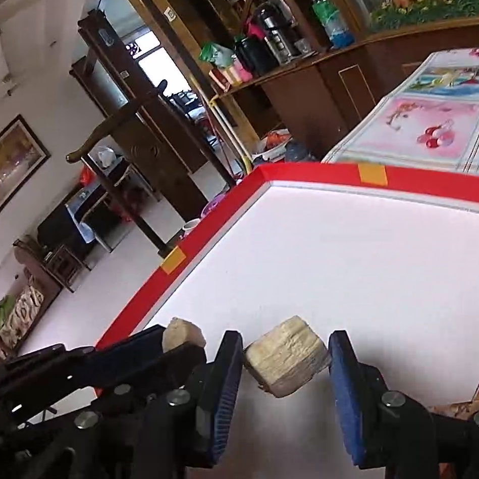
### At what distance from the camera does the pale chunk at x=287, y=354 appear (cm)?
From where the picture was taken, the pale chunk at x=287, y=354 is about 11.1cm away.

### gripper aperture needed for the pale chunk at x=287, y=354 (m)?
A grasp on the pale chunk at x=287, y=354 requires a jaw opening of about 0.028m.

